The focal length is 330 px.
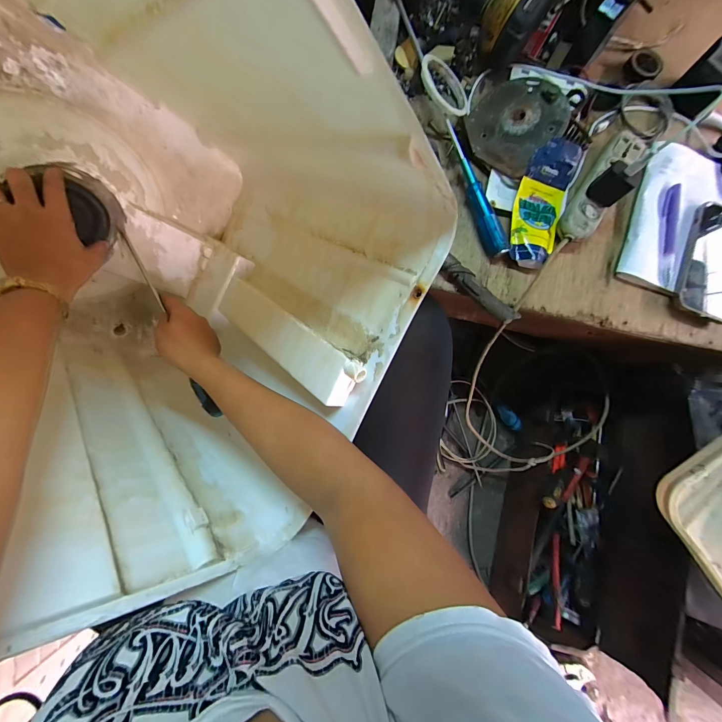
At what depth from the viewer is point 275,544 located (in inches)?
14.07

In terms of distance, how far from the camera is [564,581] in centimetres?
62.9

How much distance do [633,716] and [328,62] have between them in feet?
4.058

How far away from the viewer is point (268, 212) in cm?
52.2

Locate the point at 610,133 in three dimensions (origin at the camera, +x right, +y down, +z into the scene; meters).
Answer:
(0.364, -0.332, 0.467)

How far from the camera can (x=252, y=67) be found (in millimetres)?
254

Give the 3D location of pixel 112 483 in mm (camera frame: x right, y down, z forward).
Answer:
(-258, 127, 345)

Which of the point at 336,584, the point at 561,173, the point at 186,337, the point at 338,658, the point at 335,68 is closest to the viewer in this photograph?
the point at 338,658

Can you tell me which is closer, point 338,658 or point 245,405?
point 338,658

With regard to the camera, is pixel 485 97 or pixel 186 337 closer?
pixel 186 337

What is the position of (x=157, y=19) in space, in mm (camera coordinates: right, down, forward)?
(-163, -274, 259)

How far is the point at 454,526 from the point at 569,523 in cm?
22.1

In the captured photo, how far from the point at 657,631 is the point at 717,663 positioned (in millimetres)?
81

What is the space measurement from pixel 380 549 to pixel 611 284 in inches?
17.90

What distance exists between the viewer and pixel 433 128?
47.3 centimetres

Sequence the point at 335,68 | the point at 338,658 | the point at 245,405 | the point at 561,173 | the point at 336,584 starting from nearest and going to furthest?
1. the point at 338,658
2. the point at 335,68
3. the point at 336,584
4. the point at 245,405
5. the point at 561,173

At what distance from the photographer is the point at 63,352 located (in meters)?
0.522

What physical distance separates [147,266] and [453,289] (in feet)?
1.568

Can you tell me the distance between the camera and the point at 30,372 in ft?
0.899

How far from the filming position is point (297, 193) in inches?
18.59

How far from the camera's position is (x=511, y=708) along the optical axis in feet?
0.477

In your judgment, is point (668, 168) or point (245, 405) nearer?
point (245, 405)

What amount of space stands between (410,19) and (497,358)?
1.969 ft
